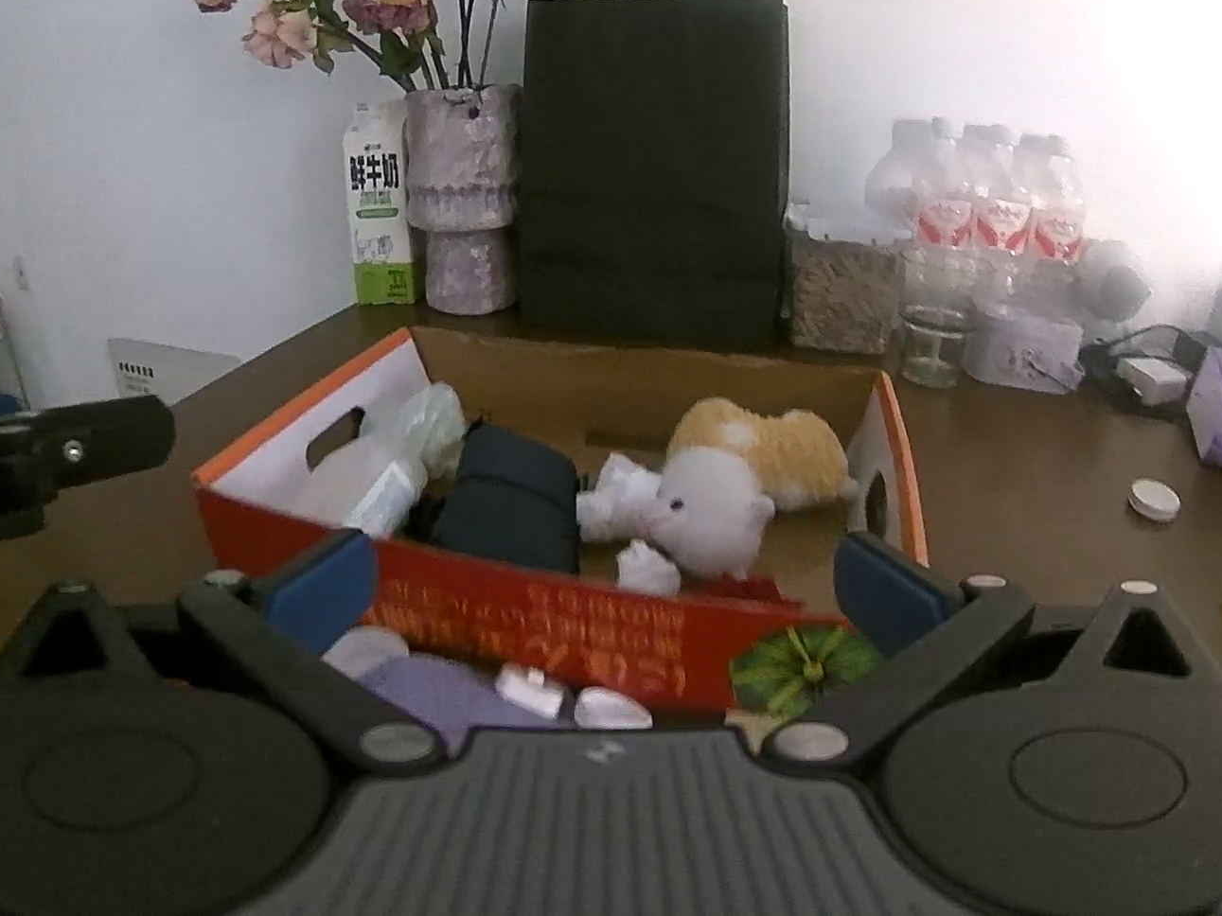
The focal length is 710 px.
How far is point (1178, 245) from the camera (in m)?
0.578
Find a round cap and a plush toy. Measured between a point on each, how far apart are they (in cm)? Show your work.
Round cap: pixel (1150, 499), depth: about 37.6 cm
Plush toy: pixel (702, 507), depth: about 33.7 cm
Offset across the image: about 33.0 cm
Depth offset = 37.6 - 33.7 = 3.9 cm
Straight-line distance = sqrt(offset across the image^2 + depth offset^2) = sqrt(33.0^2 + 3.9^2) = 33.2 cm
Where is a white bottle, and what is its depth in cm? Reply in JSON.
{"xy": [945, 208], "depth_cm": 61.4}
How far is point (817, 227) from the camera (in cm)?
60.0
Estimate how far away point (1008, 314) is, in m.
0.567
